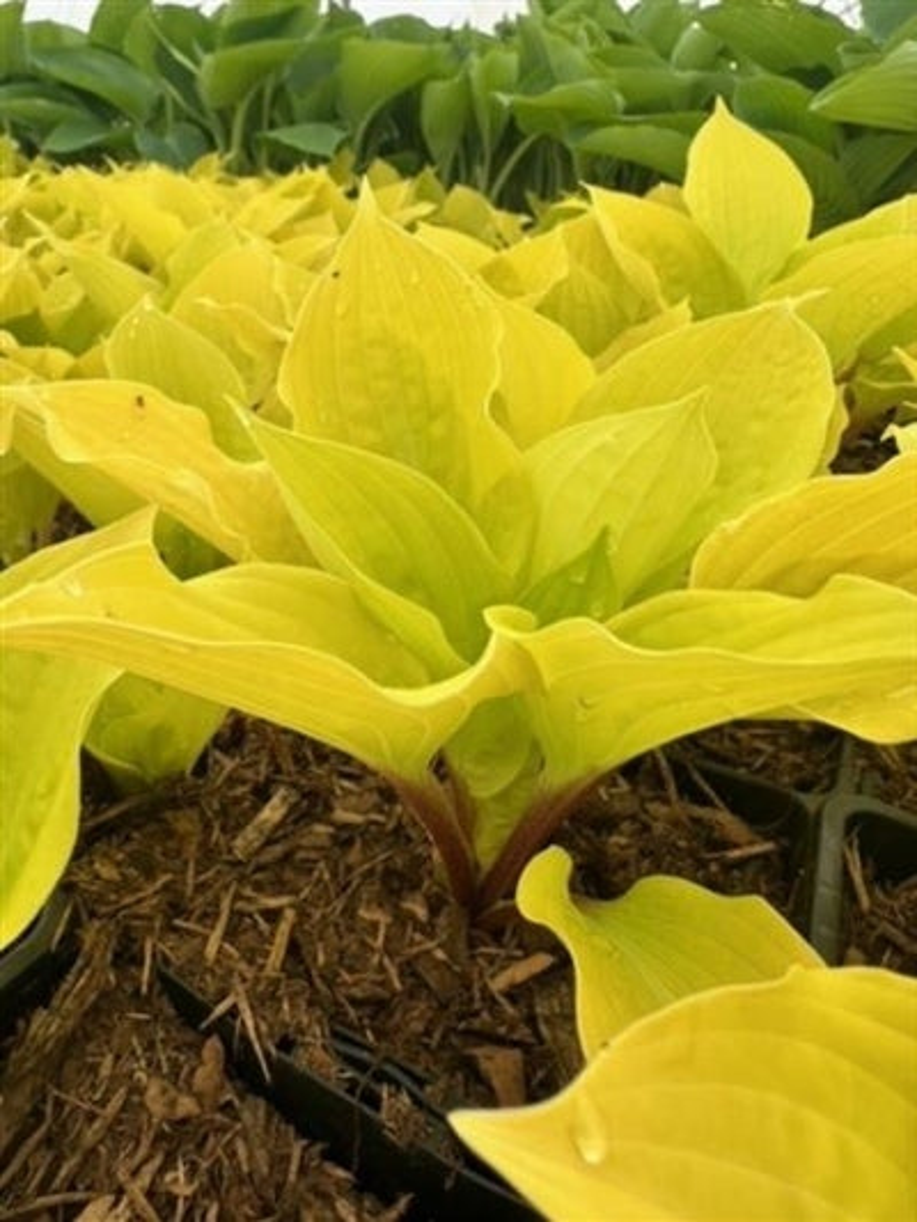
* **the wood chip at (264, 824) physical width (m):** 0.006
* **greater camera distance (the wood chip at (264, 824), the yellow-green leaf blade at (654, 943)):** wood chip
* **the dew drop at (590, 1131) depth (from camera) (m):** 0.349
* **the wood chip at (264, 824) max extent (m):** 0.023
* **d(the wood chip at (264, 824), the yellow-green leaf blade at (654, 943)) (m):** 0.139
